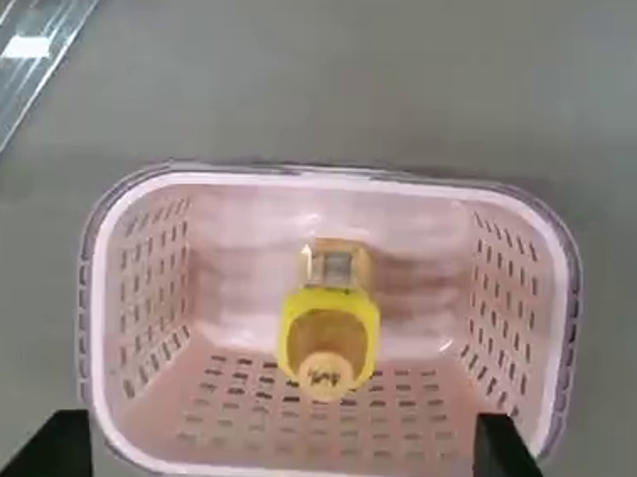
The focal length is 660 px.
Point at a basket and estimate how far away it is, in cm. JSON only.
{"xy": [327, 445], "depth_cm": 44.5}
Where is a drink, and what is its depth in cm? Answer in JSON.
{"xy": [327, 321], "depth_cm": 37.7}
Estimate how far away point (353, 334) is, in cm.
37.4
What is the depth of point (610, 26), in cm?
52.8
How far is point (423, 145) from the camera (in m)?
0.55
